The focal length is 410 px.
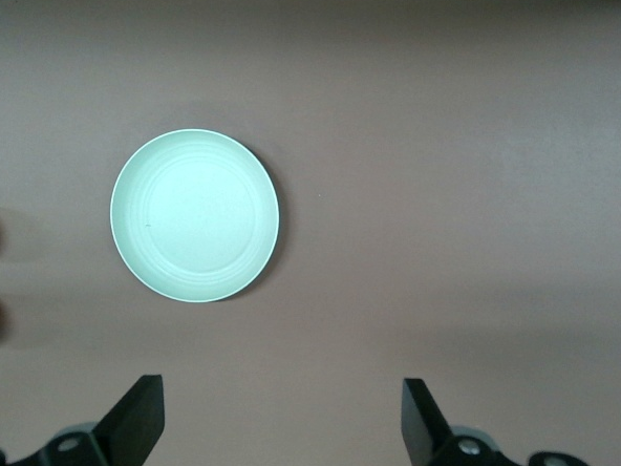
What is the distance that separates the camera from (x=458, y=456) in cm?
10.0

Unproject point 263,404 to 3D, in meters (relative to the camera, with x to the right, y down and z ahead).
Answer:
(-0.065, 0.240, 0.563)

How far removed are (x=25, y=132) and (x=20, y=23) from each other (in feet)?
0.482

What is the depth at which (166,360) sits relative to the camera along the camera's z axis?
572 millimetres

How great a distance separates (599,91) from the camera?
0.502m

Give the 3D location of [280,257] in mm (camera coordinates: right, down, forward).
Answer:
(-40, 33, 548)

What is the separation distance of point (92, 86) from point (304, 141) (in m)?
0.302

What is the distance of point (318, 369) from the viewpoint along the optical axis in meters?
0.553

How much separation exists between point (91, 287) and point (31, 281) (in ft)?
0.299

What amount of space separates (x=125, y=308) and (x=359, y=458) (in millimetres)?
389

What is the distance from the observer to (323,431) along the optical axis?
1.831 ft

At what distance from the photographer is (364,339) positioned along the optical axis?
545 mm

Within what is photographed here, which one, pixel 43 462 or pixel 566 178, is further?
pixel 566 178

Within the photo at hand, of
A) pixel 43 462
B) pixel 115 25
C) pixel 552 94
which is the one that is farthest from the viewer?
pixel 115 25

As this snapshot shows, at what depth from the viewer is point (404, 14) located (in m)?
0.516

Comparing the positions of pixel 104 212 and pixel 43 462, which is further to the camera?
pixel 104 212

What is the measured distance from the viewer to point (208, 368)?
567 mm

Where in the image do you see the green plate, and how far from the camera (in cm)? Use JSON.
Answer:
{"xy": [194, 215], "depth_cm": 55.1}
